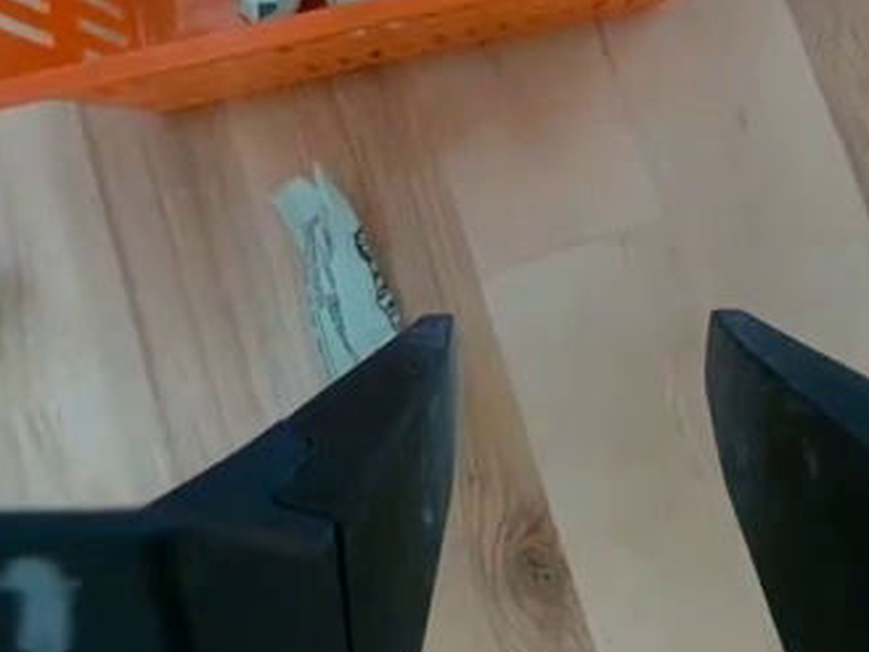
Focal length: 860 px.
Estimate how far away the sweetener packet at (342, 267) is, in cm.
17.9
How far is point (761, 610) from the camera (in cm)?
18.0
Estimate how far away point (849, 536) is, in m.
0.071
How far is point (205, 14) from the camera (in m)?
0.199
